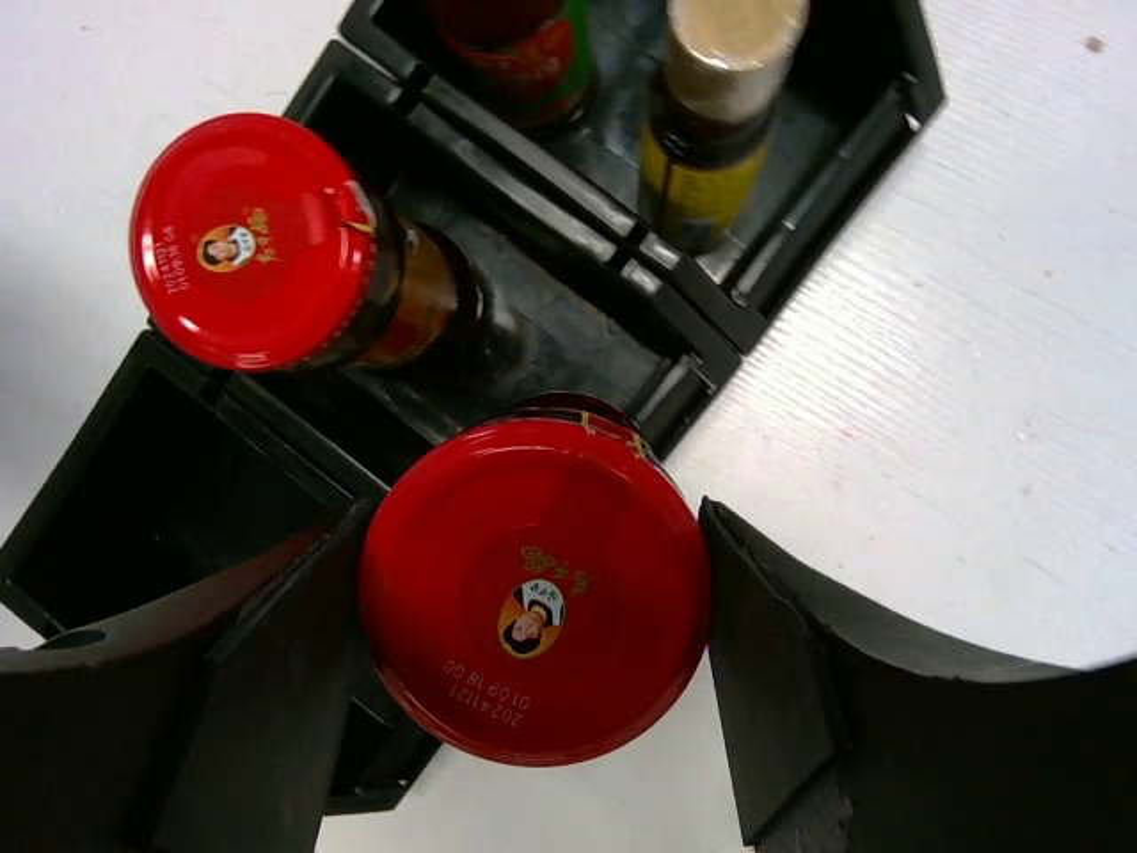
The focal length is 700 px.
the red-lidded jar at (535, 576) span across:
6.3 cm.
